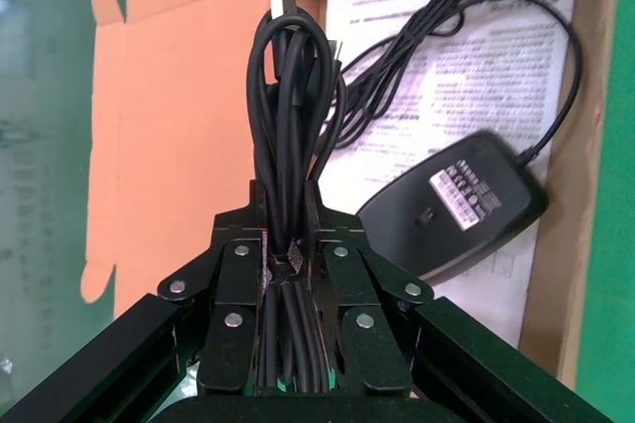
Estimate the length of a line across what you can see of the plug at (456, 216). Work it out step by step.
True size ≈ 5.5 cm
Endpoints: (419, 163), (484, 257)
Size in pixels = sqrt((484 - 419)^2 + (257 - 163)^2) = 114 px
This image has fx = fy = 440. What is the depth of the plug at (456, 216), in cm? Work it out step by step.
Distance = focal length * true size / size in pixels = 440 * 5.5 / 114 = 21.2 cm
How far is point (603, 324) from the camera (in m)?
0.193
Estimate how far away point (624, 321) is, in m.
0.188
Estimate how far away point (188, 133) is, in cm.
35.8
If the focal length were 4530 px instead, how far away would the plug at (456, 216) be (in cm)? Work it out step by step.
Distance = focal length * true size / size in pixels = 4530 * 5.5 / 114 = 218.6 cm
